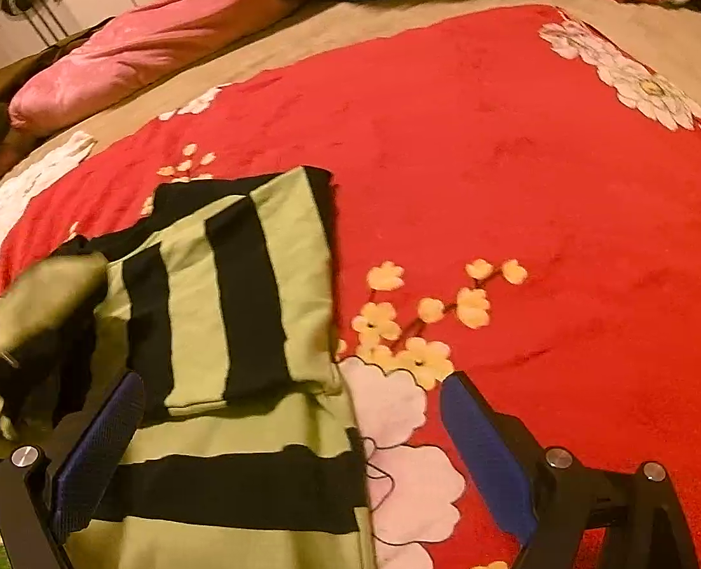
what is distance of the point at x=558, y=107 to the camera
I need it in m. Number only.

0.277

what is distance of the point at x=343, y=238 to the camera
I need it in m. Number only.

0.267

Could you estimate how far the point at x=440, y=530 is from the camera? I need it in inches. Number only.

5.7

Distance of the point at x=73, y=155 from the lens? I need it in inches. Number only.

23.0

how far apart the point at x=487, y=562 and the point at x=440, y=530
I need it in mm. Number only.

28

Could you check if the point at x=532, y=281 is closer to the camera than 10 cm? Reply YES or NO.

NO

